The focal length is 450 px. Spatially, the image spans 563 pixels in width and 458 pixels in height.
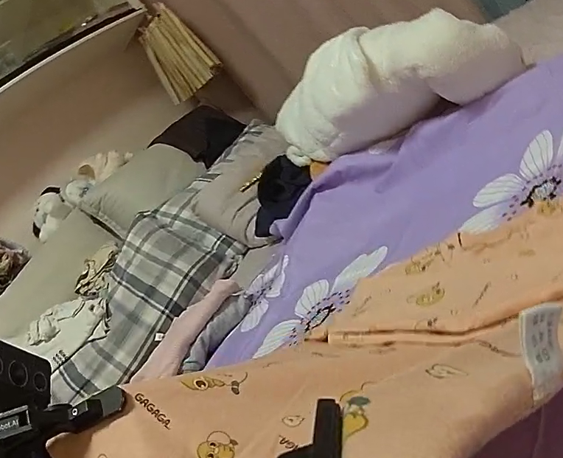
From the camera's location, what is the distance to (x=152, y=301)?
3.580 ft

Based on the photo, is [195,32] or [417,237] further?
[195,32]

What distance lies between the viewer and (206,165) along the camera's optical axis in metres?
1.62

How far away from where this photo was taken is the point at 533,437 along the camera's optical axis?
0.22 meters

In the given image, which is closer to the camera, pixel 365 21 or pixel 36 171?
pixel 365 21

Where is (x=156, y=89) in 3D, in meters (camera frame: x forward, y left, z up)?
(1.997, 0.591, 0.659)

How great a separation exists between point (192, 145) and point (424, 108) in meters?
1.14

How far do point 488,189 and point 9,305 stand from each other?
1313 millimetres

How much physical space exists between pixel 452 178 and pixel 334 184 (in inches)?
10.30

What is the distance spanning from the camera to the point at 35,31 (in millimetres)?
1592

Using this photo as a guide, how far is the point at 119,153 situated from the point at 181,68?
465mm

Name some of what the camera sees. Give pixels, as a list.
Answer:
- garment (493,319)
- white label (541,345)

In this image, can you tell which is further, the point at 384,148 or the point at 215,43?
the point at 215,43

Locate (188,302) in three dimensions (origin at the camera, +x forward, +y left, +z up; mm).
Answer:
(1103, 234, -178)

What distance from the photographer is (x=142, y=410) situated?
265mm

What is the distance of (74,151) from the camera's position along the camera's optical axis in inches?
67.84

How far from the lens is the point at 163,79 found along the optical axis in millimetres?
1951

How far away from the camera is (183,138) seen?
1.74 m
